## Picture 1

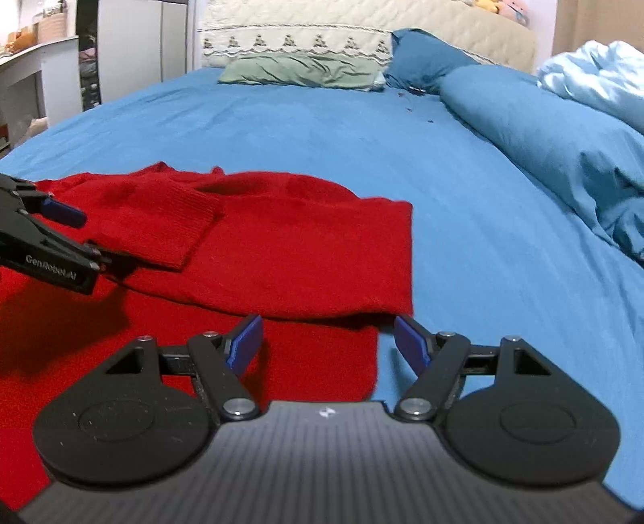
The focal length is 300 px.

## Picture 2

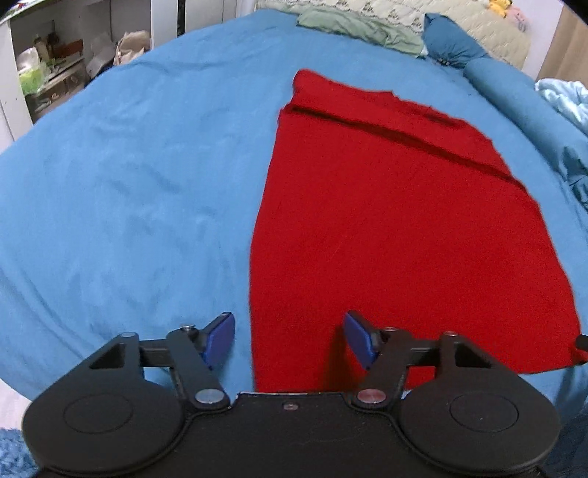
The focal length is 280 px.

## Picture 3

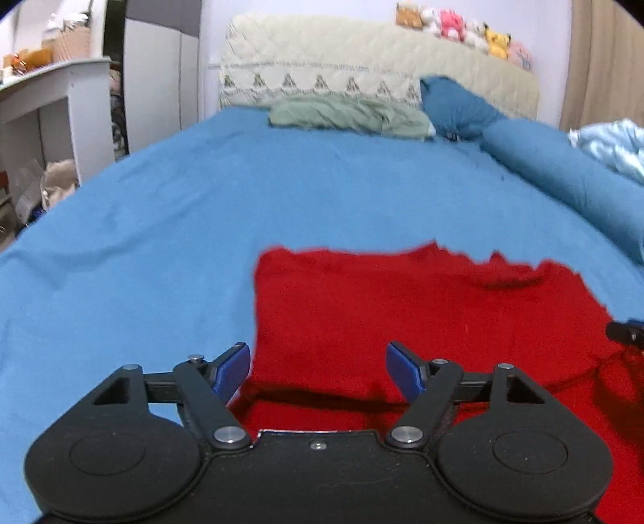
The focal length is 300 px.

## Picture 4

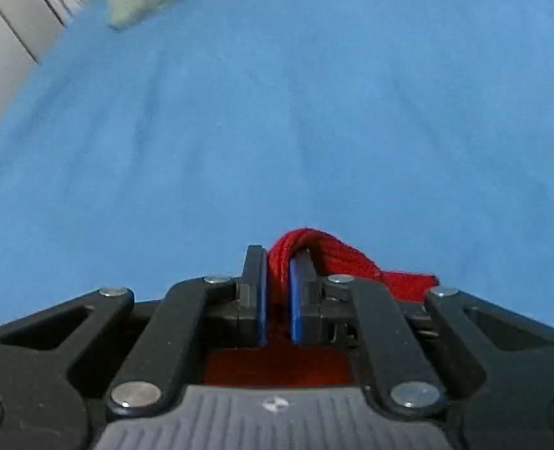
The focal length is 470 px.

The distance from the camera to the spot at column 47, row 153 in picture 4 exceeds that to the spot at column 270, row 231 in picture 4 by 327 millimeters.
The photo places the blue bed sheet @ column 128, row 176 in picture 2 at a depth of 232 millimeters.
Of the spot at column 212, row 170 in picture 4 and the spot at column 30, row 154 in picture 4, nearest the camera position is the spot at column 212, row 170 in picture 4.
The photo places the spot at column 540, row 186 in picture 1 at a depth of 367 millimeters.
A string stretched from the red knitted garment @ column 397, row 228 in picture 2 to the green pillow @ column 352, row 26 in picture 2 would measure 1301 millimeters.
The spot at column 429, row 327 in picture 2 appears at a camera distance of 181 millimeters.
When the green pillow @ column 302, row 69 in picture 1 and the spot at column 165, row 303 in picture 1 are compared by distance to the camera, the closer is the spot at column 165, row 303 in picture 1.
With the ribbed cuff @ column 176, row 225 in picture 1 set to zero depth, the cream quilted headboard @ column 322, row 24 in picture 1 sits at 948 millimeters.
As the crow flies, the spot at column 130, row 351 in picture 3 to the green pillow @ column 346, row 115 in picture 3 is 1101 millimeters.
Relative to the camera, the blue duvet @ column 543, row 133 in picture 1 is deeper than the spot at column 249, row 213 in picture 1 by 119 millimeters.
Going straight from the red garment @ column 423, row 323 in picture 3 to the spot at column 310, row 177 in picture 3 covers 379 millimeters.
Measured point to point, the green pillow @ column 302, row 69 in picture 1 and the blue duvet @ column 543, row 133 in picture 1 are 913 millimeters apart.
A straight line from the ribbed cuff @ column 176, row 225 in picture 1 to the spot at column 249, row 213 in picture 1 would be 62 millimeters long.
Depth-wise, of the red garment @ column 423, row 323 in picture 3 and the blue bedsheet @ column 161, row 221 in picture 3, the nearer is the red garment.
